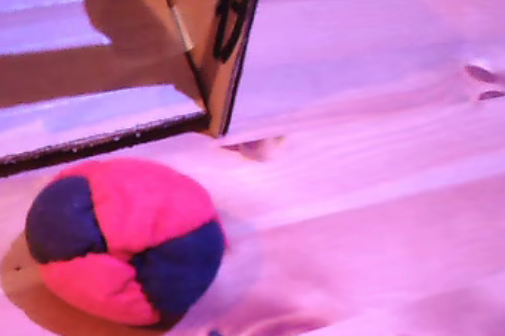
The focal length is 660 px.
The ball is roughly six centimetres across.
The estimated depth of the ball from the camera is nineteen centimetres.
